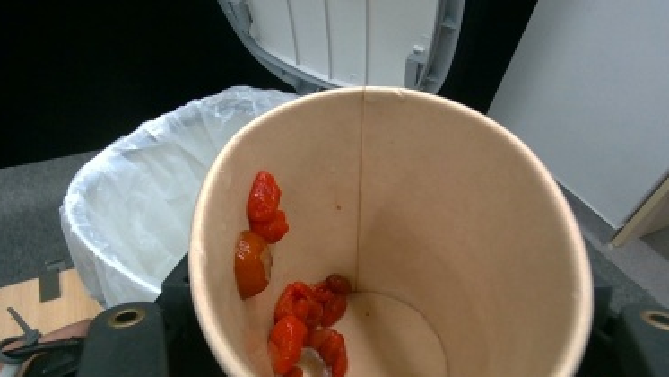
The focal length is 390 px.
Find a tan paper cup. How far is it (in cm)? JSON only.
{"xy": [425, 207], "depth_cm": 12.4}
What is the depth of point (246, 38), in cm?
33.0
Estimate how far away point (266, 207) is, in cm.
9.4
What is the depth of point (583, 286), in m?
0.07
